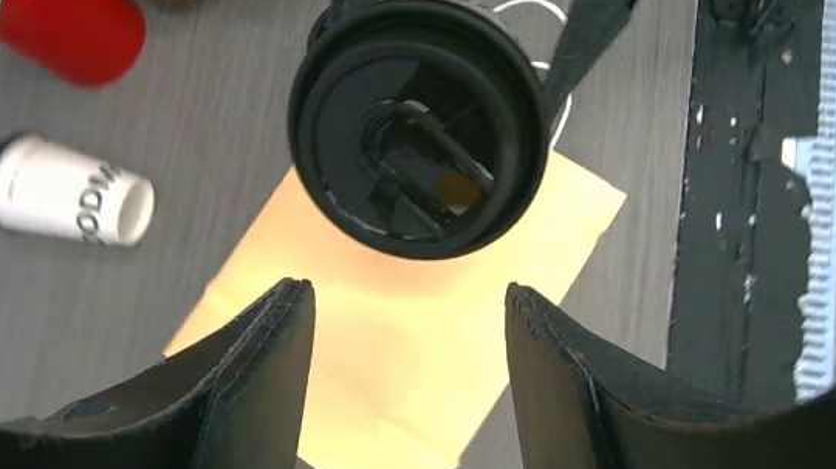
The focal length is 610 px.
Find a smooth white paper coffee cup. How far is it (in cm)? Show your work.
Location: (36, 186)
Edges: (49, 235), (76, 152)
Apparent span = sqrt((76 - 49)^2 + (235 - 152)^2) = 87 px
Real span: about 7.3 cm
Distance from the camera = focal length * real span / apparent span = 610 * 7.3 / 87 = 51.2 cm
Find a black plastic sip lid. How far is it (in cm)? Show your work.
Location: (417, 119)
Edges: (290, 127), (547, 127)
Apparent span = 547 - 290 = 257 px
Real span: about 8.3 cm
Distance from the camera = focal length * real span / apparent span = 610 * 8.3 / 257 = 19.7 cm
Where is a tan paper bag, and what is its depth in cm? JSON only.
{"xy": [407, 375], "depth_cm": 40.3}
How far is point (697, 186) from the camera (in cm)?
51.6
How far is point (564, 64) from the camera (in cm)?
20.8
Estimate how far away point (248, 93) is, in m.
0.573
